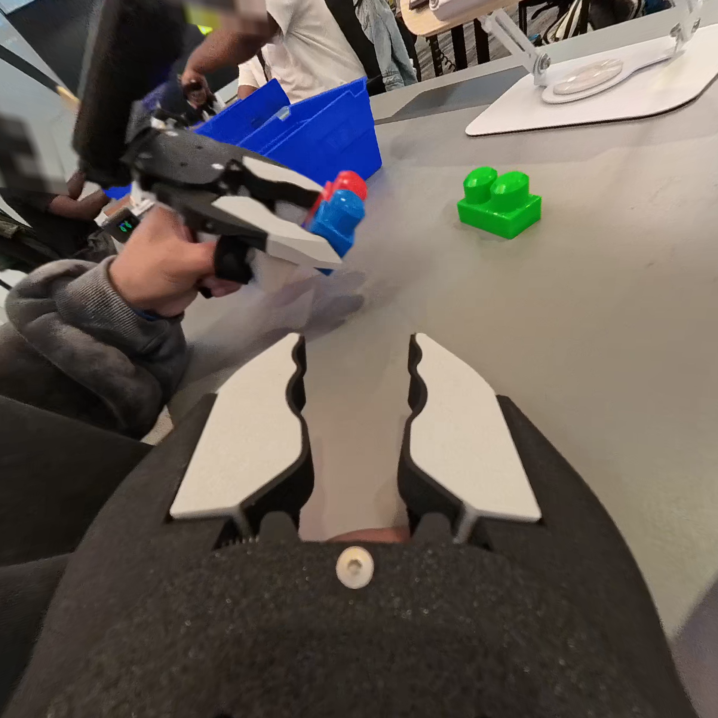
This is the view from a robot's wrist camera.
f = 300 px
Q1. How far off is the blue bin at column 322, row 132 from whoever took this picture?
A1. Somewhere near 37.6 cm.

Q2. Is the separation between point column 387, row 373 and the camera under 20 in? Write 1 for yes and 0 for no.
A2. 1

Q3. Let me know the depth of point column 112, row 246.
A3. Estimated at 178.6 cm.

